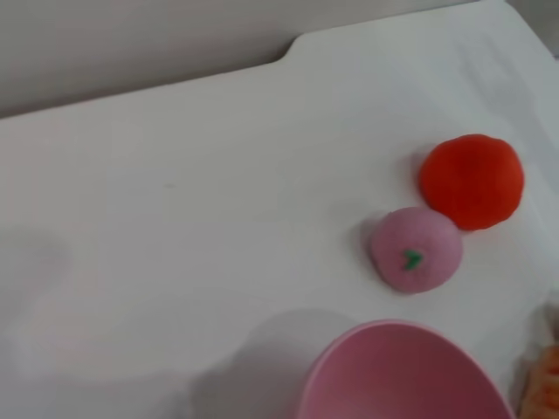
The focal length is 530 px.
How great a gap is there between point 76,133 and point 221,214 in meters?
0.108

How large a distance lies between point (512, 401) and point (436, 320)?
0.079m

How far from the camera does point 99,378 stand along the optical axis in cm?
28.5

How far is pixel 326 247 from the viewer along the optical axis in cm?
39.0

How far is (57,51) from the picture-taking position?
1.124 ft

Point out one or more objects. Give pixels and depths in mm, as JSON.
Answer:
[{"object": "red round fruit", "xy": [472, 181], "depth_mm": 434}]

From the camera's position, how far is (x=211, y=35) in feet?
1.375

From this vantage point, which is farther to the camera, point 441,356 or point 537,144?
point 537,144

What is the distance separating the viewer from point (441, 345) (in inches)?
12.10

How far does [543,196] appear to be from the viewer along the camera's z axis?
1.752 feet

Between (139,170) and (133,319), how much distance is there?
4.01 inches

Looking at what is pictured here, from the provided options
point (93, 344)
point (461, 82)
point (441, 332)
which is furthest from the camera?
point (461, 82)

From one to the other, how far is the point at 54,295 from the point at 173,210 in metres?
0.091

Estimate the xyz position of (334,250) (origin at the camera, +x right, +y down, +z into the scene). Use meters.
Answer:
(0.045, 0.029, 0.391)

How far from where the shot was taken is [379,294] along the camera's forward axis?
0.390 metres

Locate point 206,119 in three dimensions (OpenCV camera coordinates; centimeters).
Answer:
(-5.1, -7.0, 40.2)

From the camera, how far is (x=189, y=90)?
1.340ft

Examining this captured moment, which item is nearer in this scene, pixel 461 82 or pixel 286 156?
pixel 286 156
